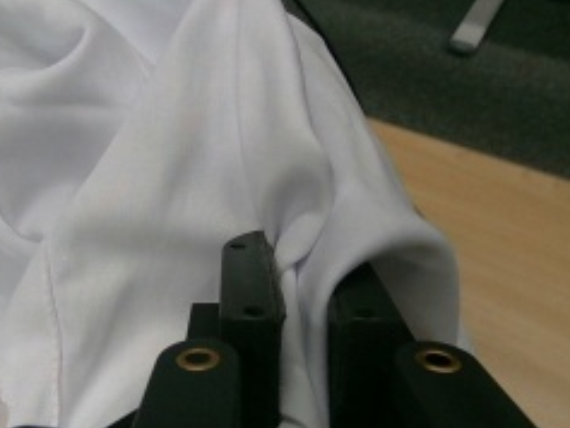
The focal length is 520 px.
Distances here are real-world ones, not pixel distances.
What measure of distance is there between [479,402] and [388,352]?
0.016 m

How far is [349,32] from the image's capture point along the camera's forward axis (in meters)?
1.489

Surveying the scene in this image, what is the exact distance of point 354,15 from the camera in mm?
1540

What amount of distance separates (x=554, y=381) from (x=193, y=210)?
0.234 meters

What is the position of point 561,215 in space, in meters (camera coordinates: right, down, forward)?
(0.169, 0.001, 0.335)

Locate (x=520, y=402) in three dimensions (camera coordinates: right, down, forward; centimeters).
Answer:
(11.7, 9.5, 26.6)

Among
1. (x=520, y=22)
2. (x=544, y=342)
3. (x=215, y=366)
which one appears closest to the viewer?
(x=215, y=366)

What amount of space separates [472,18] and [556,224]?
4.204 feet

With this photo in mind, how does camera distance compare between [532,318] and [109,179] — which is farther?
[532,318]

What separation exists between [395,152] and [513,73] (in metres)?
1.153

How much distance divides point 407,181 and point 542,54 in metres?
1.262

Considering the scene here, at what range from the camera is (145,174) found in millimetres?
123

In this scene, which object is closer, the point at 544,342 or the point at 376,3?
the point at 544,342

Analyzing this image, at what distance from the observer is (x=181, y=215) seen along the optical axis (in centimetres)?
12.2

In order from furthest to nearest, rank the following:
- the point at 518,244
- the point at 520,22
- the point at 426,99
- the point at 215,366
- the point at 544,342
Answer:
the point at 520,22 > the point at 426,99 > the point at 518,244 > the point at 544,342 > the point at 215,366

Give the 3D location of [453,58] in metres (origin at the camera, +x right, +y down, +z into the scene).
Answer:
(0.431, -0.399, 1.410)

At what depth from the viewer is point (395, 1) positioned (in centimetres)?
157.5

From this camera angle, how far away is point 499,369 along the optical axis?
0.277 meters

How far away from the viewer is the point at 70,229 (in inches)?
4.48

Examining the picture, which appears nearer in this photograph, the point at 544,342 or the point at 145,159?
the point at 145,159

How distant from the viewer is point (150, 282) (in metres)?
0.117

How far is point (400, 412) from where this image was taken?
69mm
